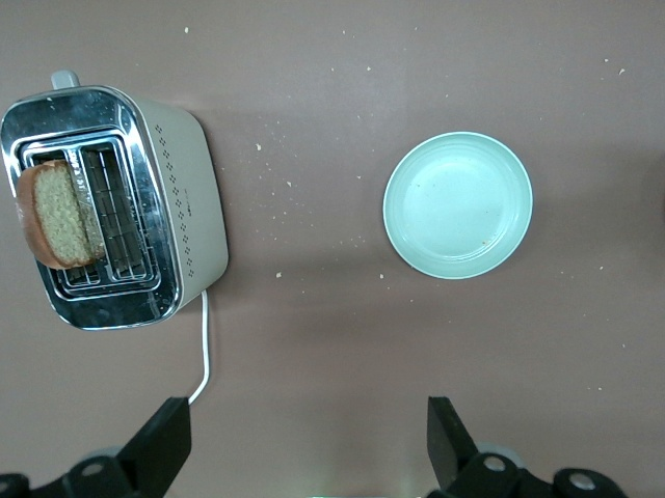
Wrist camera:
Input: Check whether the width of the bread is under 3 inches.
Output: Yes
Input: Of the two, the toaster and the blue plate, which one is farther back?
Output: The blue plate
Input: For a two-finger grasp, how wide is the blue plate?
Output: Approximately 7.7 inches
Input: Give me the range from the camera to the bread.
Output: Approximately 14.7 inches
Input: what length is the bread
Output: Approximately 3.9 inches
